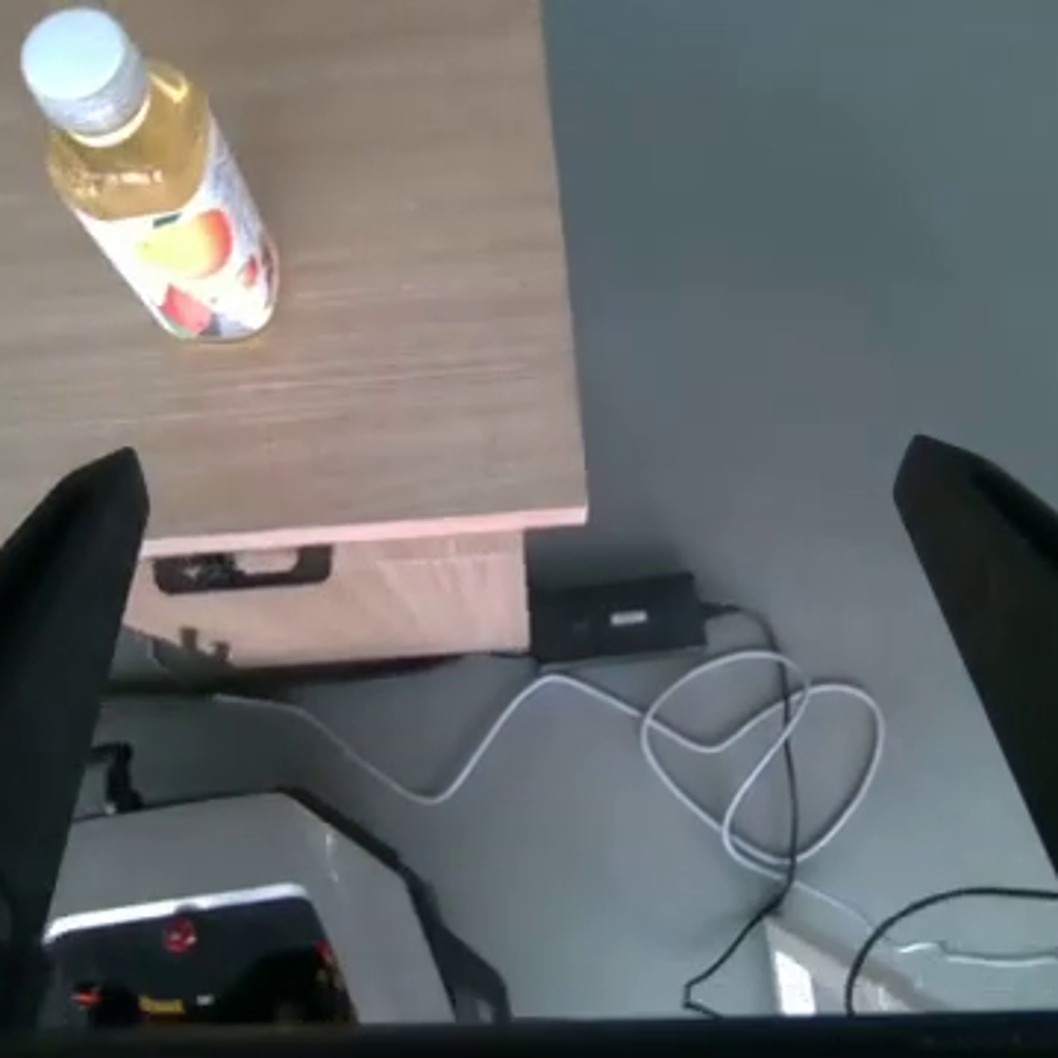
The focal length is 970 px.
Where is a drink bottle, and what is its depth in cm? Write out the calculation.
Pixel: (157, 180)
Edge pixels: (74, 213), (224, 138)
Size in pixels = √((224 − 74)² + (213 − 138)²) = 168 px
True size ≈ 6.5 cm
Distance = focal length × true size / size in pixels = 970 × 6.5 / 168 = 37.5 cm
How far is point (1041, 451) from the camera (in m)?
1.178
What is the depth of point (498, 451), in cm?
46.5
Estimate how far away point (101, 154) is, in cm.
34.7
